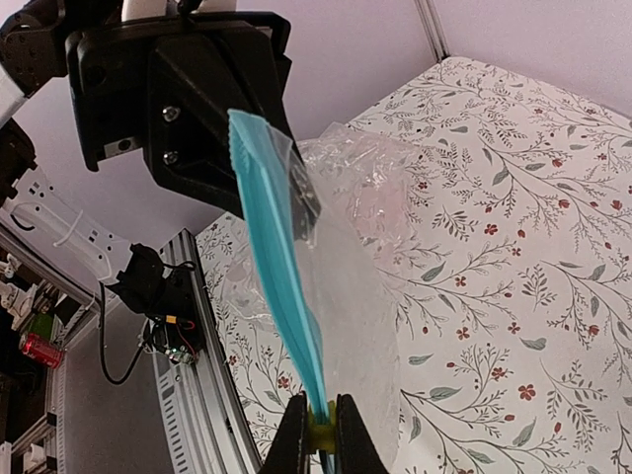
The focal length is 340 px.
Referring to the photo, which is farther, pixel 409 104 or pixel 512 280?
pixel 409 104

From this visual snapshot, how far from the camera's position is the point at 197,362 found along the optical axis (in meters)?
0.45

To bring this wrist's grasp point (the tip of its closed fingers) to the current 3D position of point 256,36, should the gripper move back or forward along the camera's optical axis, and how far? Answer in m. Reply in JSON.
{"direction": "forward", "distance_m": 0.019}

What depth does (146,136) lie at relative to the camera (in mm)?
123

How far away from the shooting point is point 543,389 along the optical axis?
0.797 ft

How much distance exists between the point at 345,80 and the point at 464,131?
29.6cm

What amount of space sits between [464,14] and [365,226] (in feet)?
1.69

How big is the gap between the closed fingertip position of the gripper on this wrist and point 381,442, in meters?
0.22

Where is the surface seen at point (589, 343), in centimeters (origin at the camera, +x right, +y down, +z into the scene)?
(26.5, 10.5, 24.3)

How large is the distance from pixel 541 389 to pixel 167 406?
485 millimetres

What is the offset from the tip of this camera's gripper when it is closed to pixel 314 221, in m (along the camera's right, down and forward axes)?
(-0.002, -0.056, 0.006)

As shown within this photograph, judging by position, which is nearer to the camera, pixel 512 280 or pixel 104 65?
pixel 104 65

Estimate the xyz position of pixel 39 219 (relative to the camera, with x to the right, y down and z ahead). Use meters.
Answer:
(-0.343, -0.019, 0.318)

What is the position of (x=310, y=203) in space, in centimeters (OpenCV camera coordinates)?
(-0.2, -0.9, 10.0)

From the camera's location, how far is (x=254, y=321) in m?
0.46

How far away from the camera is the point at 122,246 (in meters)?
0.42

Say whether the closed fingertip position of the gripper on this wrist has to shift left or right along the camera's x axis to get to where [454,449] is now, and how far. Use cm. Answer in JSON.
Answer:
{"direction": "right", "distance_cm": 12.6}

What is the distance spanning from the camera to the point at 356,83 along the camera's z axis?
2.225ft

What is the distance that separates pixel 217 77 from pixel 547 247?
1.234 feet

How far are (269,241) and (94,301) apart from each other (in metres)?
0.80

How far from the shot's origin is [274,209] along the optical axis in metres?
0.07

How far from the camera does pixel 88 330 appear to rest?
2.165 feet

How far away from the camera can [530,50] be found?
1.549ft

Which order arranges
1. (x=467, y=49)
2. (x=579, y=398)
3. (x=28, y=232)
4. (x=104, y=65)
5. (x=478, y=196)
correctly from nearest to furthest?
(x=104, y=65), (x=579, y=398), (x=478, y=196), (x=28, y=232), (x=467, y=49)

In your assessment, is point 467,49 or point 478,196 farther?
point 467,49

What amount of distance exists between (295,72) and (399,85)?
0.26 metres

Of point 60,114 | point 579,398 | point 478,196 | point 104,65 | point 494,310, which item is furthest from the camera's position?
point 60,114
